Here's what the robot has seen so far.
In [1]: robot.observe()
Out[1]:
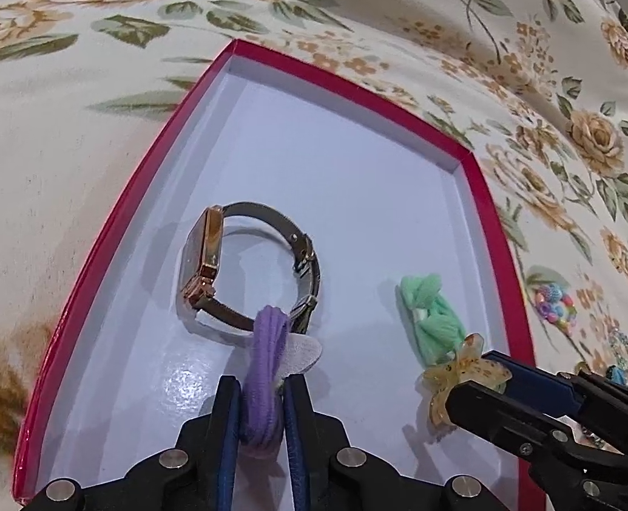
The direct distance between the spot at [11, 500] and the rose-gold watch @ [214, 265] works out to 123 mm.
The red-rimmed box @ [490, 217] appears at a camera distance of 250 mm.
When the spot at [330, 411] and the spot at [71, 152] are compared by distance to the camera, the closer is the spot at [330, 411].
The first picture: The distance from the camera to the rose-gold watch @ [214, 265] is 127 mm.
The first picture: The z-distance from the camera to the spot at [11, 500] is 81 mm.
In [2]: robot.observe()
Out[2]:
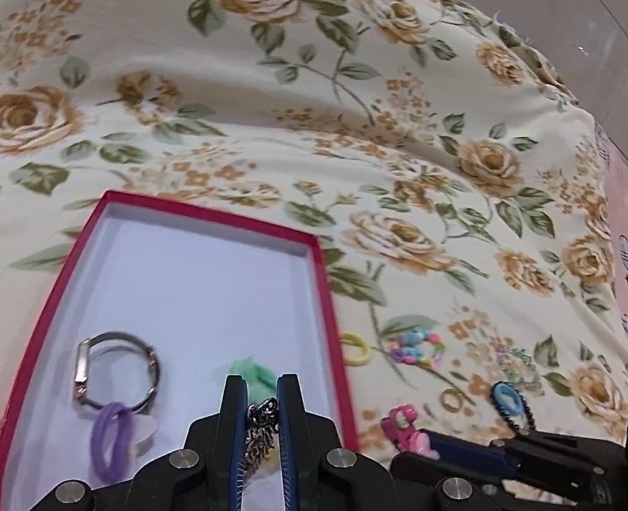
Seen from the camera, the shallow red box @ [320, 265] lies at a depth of 345 mm.
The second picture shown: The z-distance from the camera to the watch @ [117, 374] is 214 mm.
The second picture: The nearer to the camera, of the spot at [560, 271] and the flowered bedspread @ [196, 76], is the flowered bedspread @ [196, 76].
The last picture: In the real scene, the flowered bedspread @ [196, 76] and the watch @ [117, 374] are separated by 443 mm, point to point.
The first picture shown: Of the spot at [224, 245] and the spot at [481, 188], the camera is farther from the spot at [481, 188].
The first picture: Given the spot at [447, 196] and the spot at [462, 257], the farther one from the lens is the spot at [447, 196].
